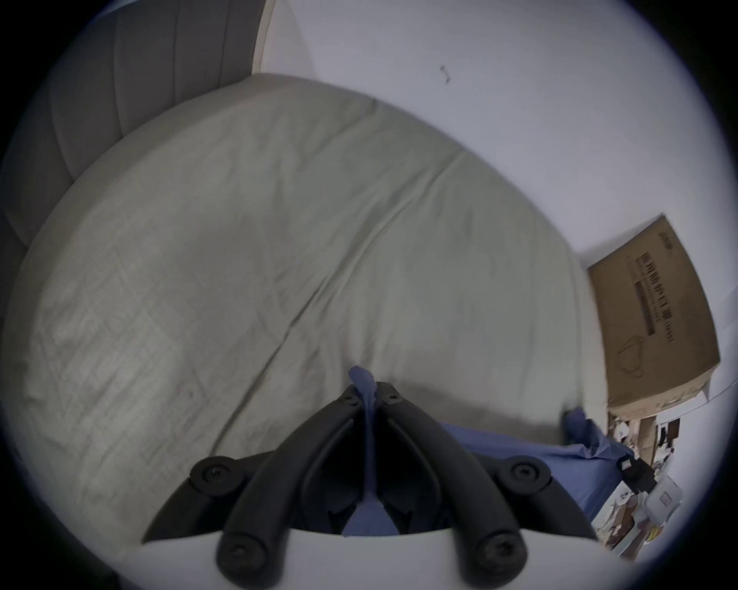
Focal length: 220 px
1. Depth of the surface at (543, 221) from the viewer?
Roughly 520 mm.
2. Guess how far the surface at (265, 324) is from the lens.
Estimated at 155 mm.
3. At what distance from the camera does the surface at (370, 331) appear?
Maybe 182 mm.
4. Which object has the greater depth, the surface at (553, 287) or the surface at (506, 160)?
The surface at (506, 160), by depth.
